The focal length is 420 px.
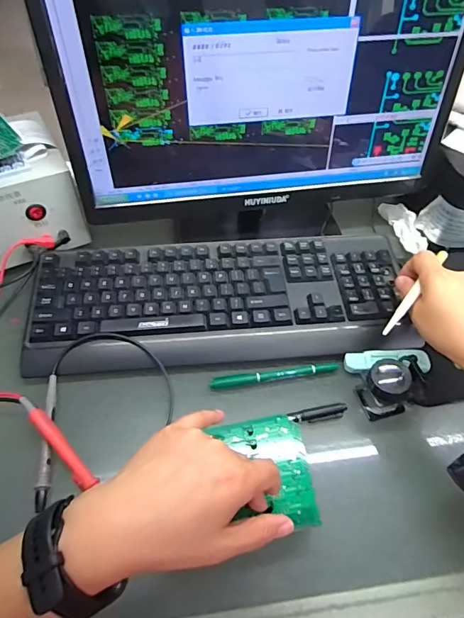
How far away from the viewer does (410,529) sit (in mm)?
371

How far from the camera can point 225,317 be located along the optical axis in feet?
1.520

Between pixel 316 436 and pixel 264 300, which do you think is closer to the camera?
pixel 316 436

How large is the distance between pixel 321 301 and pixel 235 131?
8.46 inches

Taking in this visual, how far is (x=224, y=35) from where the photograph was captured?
0.404m

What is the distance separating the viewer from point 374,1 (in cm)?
40.6

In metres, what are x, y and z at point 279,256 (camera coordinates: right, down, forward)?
(0.058, -0.064, 0.513)

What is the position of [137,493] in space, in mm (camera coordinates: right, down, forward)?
(-56, 109, 246)

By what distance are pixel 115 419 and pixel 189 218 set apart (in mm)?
305

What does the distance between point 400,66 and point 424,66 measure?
0.030 metres

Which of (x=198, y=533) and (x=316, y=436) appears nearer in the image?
(x=198, y=533)

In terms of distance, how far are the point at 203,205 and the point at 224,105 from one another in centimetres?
17.2

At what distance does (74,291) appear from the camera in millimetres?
476

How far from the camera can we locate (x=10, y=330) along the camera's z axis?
480 mm

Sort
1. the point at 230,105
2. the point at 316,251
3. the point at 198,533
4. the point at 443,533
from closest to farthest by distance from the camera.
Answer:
the point at 198,533, the point at 443,533, the point at 230,105, the point at 316,251

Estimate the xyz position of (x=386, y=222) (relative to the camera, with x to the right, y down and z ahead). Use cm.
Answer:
(23.1, -12.9, 62.5)

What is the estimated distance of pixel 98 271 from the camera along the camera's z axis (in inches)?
19.37

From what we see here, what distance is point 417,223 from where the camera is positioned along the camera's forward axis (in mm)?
584

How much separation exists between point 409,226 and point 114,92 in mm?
418

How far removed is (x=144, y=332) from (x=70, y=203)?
0.648 feet

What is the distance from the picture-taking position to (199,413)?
0.324 meters

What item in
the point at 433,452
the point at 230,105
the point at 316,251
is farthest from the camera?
the point at 316,251

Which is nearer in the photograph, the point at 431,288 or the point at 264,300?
the point at 431,288
